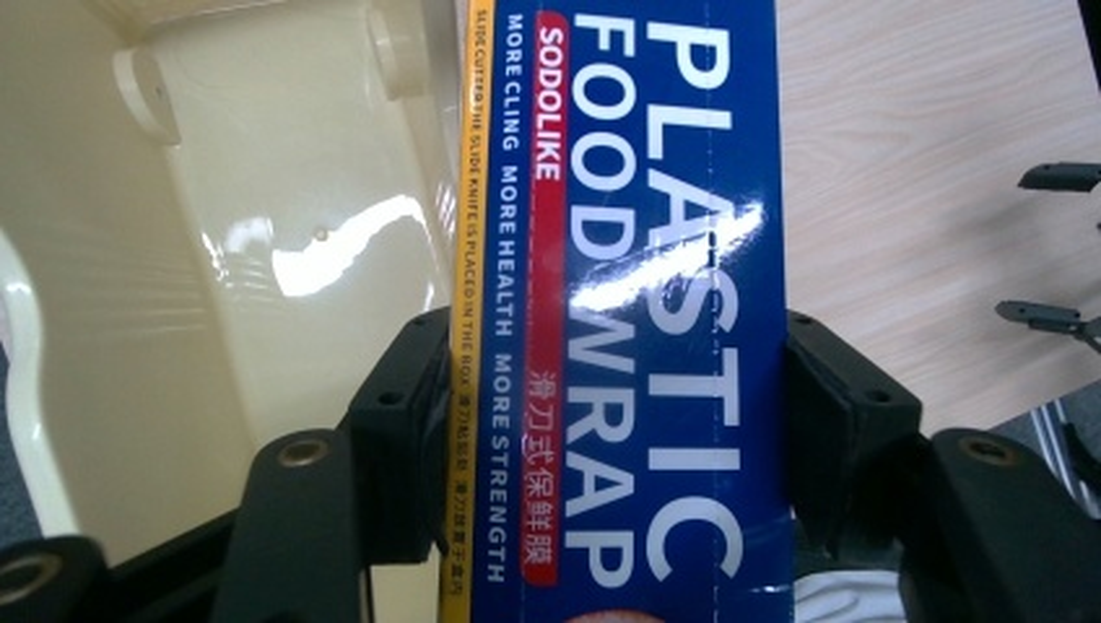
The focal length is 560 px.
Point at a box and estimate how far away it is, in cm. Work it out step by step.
Position in the image: (621, 517)
Opposite edges: (453, 311), (782, 311)
Size in pixels = 782 - 453 = 329 px
Physical size: about 5.4 cm
Distance = focal length * physical size / size in pixels = 560 * 5.4 / 329 = 9.2 cm
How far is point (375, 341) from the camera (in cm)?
34.4
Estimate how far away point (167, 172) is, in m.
0.32
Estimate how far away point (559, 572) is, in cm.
8.2
